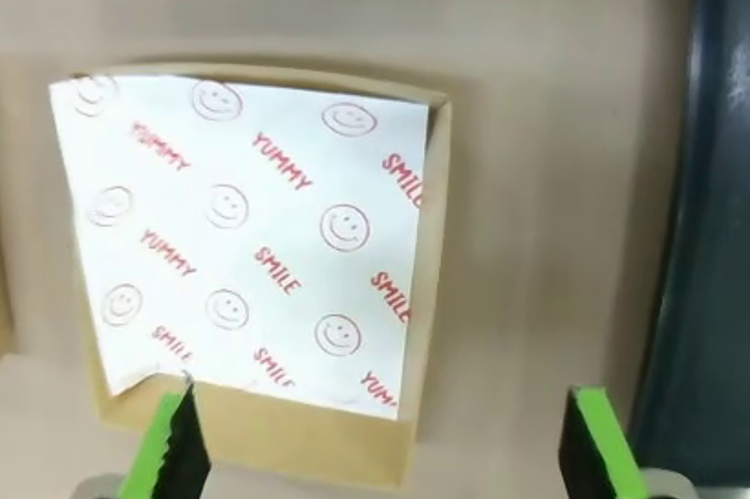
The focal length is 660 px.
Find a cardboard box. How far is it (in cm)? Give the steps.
Pixel: (249, 236)
Edge pixels: (79, 257), (436, 285)
Size in the image = √((436 − 79)² + (285 − 257)²) = 358 px
Real size ≈ 13.1 cm
Depth = focal length × real size / size in the image = 660 × 13.1 / 358 = 24.2 cm
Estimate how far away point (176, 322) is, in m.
0.258
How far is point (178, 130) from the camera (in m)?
0.223
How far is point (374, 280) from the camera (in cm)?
23.6
